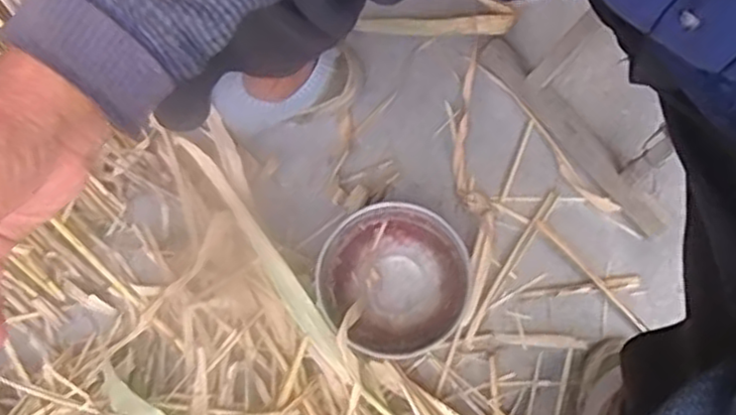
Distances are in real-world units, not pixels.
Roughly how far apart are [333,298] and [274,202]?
135 mm

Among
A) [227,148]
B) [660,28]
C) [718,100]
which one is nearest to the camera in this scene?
[660,28]

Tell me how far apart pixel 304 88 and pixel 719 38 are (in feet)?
1.860

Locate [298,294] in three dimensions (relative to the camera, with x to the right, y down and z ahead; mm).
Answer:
(-77, 95, 783)

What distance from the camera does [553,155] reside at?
2.770 feet

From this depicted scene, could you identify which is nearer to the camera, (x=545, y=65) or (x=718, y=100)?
(x=718, y=100)

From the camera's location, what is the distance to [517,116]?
85.1 cm

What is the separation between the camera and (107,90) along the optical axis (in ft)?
0.980

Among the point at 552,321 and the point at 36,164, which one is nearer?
the point at 36,164

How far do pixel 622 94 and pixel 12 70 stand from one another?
72.5cm

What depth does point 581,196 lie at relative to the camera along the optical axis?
0.837 m

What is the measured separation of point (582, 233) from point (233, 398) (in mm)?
436

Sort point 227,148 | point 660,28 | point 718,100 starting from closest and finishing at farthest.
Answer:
point 660,28
point 718,100
point 227,148

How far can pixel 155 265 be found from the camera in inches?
32.66

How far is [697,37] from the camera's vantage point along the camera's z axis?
270 mm

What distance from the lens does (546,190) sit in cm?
84.0

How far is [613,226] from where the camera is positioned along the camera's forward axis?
0.832 m

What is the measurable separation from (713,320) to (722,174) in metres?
0.118

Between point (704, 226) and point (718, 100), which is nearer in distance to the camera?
point (718, 100)

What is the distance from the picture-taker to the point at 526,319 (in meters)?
0.812

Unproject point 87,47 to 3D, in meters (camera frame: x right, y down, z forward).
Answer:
(-0.115, -0.066, 0.292)

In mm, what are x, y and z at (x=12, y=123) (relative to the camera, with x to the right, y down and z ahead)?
(-138, -32, 277)

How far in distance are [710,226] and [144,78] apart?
341 millimetres
